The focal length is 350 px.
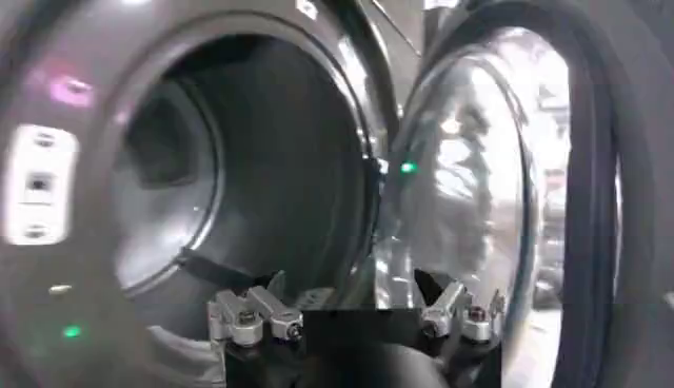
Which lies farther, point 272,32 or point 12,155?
point 272,32

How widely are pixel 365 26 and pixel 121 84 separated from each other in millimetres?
361

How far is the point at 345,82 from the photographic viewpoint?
545mm

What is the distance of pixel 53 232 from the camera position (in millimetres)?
253

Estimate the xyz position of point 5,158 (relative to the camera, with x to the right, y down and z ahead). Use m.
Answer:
(-0.220, -0.026, 0.229)

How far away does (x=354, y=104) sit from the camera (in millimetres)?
570

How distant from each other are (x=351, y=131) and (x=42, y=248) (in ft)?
1.47

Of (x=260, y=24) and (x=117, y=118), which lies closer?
(x=117, y=118)

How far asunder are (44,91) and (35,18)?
4.6 centimetres

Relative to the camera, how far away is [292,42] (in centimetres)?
45.5

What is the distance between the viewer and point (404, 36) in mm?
626

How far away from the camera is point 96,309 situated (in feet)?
0.92

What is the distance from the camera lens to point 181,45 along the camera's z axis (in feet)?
1.04

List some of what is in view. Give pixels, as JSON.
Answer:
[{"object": "door", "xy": [474, 189]}]

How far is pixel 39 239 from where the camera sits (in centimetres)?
24.8

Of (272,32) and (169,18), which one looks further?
(272,32)

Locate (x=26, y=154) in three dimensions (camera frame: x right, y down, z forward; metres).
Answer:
(-0.213, -0.030, 0.236)
